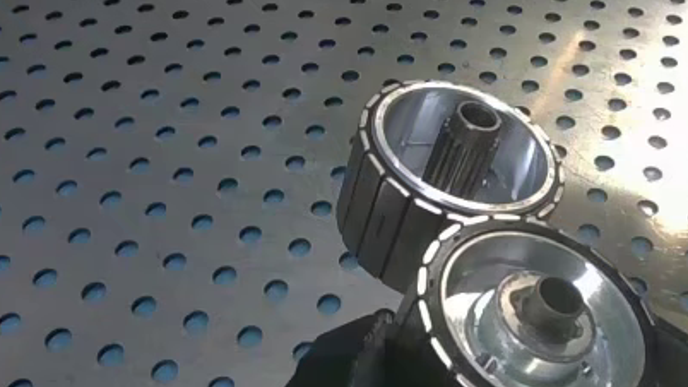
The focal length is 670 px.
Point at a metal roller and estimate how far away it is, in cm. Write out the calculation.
Pixel: (445, 154)
Opposite edges: (338, 218), (527, 119)
Apparent span = √((527 − 338)² + (218 − 119)²) = 213 px
Actual span ≈ 4.4 cm
Depth = focal length × actual span / apparent span = 670 × 4.4 / 213 = 13.8 cm
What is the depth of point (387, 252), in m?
0.133
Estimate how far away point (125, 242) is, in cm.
19.6
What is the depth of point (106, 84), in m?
0.241
